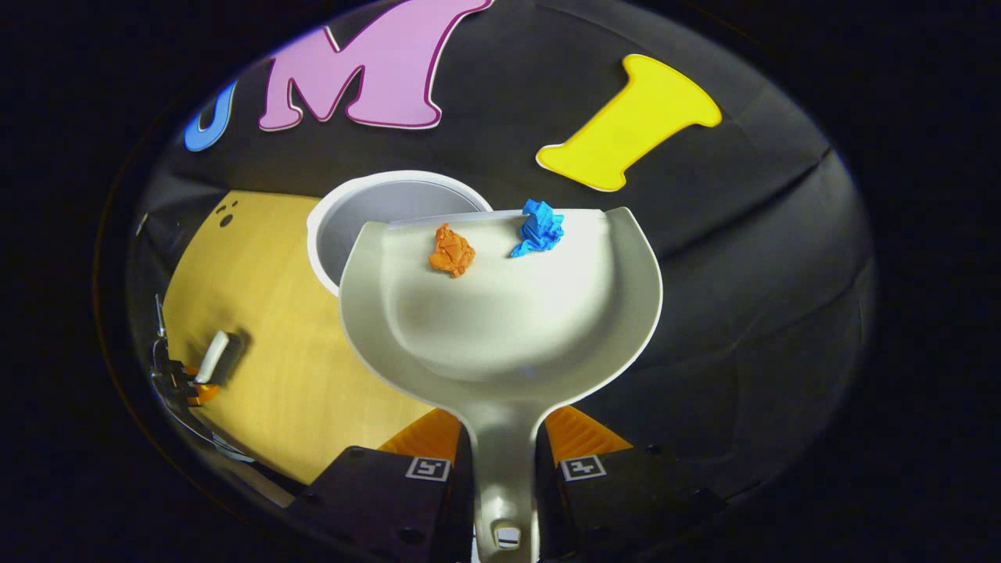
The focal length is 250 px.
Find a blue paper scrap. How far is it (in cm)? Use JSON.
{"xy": [540, 229], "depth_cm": 16.9}
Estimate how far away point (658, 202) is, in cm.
34.0
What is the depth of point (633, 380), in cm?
55.8
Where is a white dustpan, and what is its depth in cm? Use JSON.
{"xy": [498, 342], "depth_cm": 16.3}
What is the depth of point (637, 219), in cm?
39.6
